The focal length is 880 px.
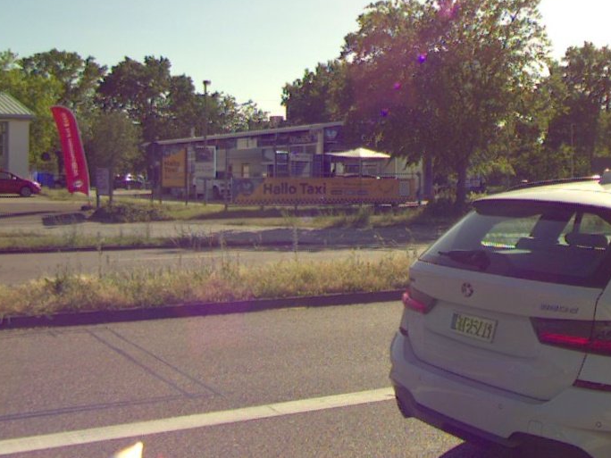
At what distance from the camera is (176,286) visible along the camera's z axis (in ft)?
30.8

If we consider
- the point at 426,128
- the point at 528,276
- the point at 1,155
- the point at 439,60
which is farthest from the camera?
the point at 1,155

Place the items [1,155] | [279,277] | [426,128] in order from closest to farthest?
[279,277], [426,128], [1,155]

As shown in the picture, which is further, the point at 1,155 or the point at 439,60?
the point at 1,155

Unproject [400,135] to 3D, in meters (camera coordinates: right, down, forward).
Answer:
(3.55, -3.32, 32.21)

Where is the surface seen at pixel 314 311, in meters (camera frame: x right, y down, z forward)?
(0.11, 0.79, 8.97)

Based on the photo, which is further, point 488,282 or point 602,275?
point 488,282

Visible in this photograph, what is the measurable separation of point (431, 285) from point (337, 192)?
3221cm

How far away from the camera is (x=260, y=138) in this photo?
5211 cm

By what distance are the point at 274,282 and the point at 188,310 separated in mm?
1191

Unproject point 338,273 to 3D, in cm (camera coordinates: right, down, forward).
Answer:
(39, 50, 1032)

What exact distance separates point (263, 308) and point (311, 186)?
26388mm

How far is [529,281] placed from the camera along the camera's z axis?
11.6 feet

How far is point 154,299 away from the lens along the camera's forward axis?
29.6ft

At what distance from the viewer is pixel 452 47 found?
31.4 metres

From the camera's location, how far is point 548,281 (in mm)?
3460

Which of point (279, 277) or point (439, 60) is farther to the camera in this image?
point (439, 60)

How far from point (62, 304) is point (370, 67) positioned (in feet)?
84.4

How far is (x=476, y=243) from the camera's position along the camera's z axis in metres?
4.02

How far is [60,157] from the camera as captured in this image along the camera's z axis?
1323 inches

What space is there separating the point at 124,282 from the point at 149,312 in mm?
607

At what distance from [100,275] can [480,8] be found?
24.0 meters

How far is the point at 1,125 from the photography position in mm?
55108
